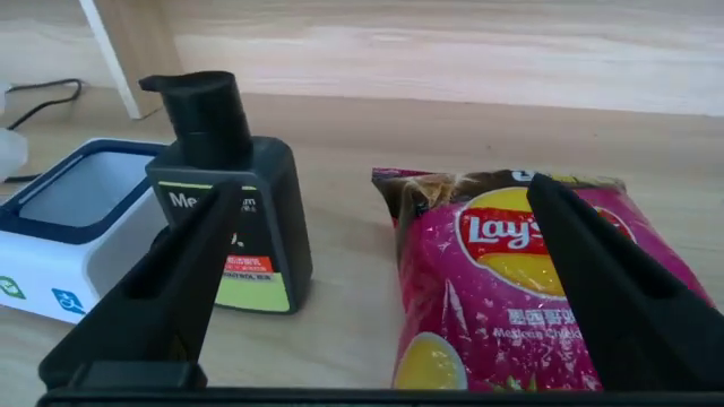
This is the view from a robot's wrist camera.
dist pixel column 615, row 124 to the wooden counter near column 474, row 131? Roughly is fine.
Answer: It comes to 5 in.
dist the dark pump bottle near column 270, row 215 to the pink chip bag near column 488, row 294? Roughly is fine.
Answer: It comes to 4 in.
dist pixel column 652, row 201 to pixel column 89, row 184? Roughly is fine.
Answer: It comes to 15 in.
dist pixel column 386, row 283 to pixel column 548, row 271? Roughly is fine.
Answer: It comes to 4 in.
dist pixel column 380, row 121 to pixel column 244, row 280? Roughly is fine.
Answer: It comes to 9 in.
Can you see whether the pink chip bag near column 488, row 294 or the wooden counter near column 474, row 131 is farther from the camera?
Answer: The wooden counter is the more distant one.
